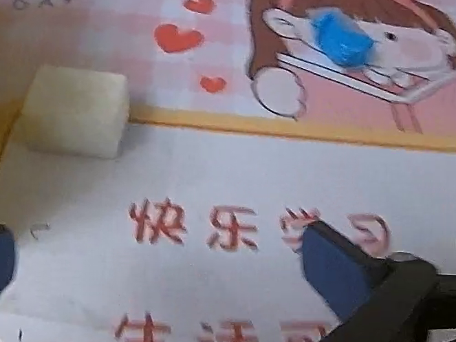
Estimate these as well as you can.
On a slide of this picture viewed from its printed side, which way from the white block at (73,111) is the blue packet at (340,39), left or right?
right
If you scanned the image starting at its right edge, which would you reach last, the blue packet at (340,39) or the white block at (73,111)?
the white block
